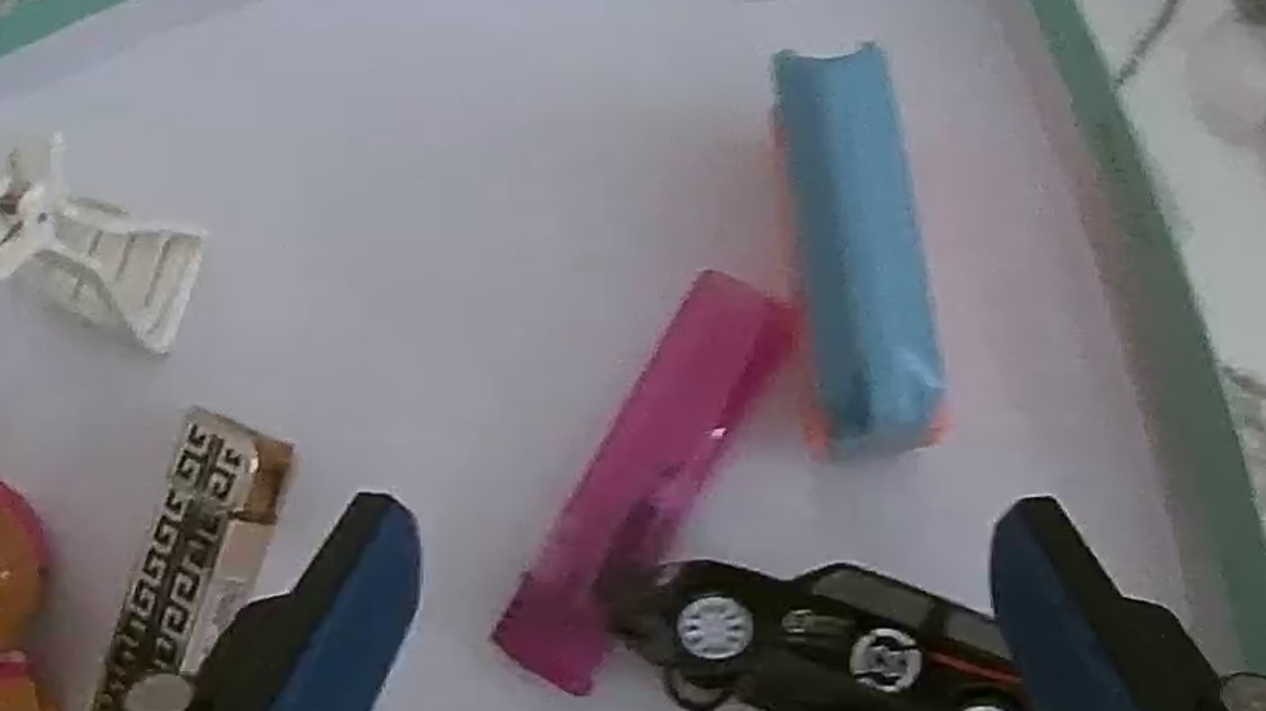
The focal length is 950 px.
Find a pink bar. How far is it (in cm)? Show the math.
Pixel: (726, 337)
Opposite edges: (533, 671), (755, 289)
Apparent size = sqrt((755 - 533)**2 + (671 - 289)**2) = 442 px
True size ~ 8.0 cm
Depth = focal length * true size / apparent size = 950 * 8.0 / 442 = 17.2 cm
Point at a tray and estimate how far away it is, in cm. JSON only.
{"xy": [452, 94], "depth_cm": 20.8}
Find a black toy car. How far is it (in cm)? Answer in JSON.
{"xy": [854, 657], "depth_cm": 13.1}
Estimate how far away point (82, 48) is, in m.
0.222
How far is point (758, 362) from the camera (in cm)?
17.2
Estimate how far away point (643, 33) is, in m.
0.208
